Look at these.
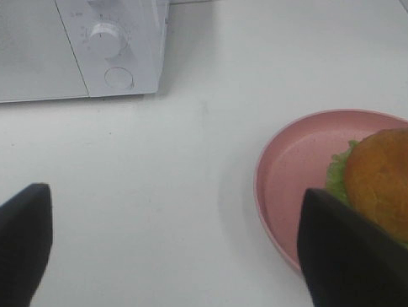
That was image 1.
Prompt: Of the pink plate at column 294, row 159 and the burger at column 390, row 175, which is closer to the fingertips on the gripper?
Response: burger

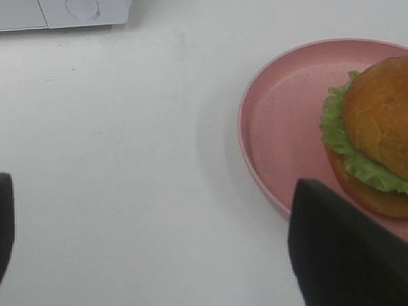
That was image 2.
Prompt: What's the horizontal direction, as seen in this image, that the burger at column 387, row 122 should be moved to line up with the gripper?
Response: left

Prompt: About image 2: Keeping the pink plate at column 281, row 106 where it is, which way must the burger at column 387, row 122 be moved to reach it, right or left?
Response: left

